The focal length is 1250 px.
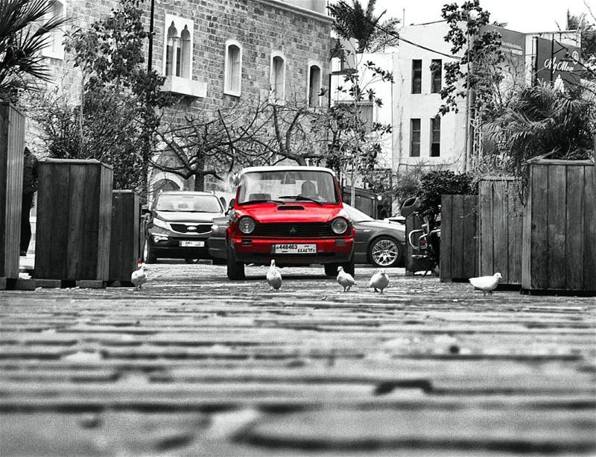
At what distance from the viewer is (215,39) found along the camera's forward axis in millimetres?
42344

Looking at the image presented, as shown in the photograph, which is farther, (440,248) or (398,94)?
(398,94)

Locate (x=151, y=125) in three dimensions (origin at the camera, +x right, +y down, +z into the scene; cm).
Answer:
(-324, -227, 2769)

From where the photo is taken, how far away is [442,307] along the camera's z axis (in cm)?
547

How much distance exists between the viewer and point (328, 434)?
62.5 inches

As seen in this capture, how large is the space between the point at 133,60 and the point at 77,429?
24869mm

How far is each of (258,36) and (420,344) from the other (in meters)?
41.9

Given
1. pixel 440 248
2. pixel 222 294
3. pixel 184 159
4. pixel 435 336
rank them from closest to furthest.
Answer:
pixel 435 336 < pixel 222 294 < pixel 440 248 < pixel 184 159

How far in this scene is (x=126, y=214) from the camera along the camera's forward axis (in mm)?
12938

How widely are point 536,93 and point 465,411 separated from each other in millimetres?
11313

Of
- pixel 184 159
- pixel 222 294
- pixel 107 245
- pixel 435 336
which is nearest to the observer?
pixel 435 336

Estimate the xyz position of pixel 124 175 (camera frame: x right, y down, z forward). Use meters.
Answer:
(-3.07, -0.93, 22.11)

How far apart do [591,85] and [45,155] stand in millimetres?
13624

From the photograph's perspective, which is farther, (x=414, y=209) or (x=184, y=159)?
(x=184, y=159)

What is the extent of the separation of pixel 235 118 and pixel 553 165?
3032cm

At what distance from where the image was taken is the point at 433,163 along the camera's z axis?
189 ft

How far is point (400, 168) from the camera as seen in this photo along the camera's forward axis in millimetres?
57969

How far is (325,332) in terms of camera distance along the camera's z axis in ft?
11.6

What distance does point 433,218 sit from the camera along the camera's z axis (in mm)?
17297

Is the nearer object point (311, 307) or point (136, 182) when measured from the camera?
point (311, 307)

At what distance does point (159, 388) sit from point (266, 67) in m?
42.8

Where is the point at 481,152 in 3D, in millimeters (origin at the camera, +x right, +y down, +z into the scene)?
(2355, -974, 16047)

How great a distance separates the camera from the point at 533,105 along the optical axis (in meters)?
12.7
